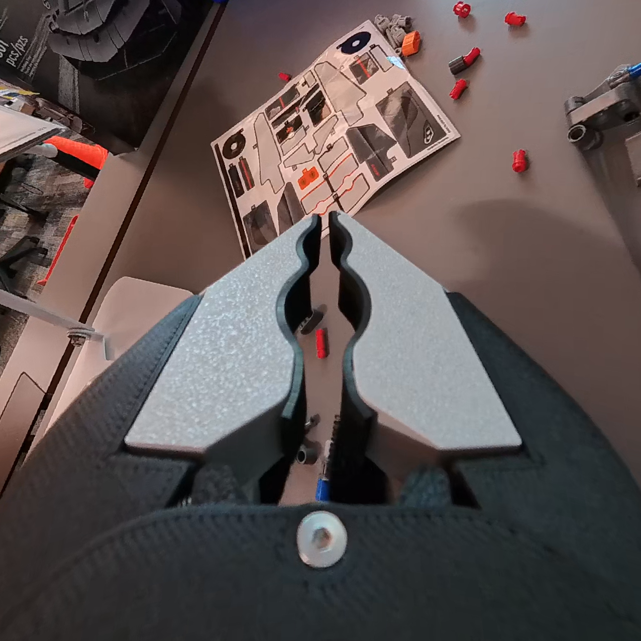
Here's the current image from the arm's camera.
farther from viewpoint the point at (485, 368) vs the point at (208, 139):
The point at (208, 139).
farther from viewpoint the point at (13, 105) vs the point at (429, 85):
The point at (13, 105).
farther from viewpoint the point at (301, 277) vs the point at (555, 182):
The point at (555, 182).
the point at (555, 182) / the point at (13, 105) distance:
14.7 inches.
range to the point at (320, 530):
2.2 inches.
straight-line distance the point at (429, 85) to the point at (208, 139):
9.4 inches.
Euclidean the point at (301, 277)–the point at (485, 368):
1.8 inches.
